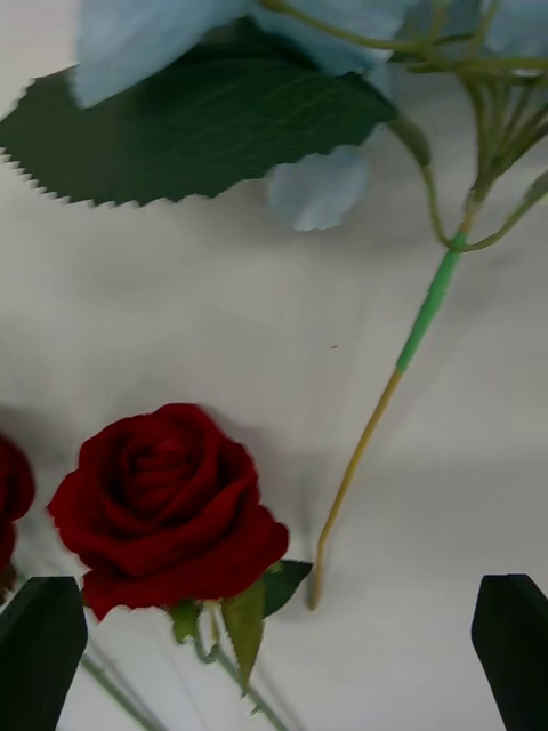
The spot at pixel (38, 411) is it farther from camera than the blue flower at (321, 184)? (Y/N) Y
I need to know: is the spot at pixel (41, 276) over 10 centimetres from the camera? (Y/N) Y
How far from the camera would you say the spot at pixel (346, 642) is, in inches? I'd say 9.7 inches.
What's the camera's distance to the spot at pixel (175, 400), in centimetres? I'd say 19.3 centimetres.
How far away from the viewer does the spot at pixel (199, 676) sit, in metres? I'd say 0.279 metres.
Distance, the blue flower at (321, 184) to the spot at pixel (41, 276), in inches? 4.5 inches or so.
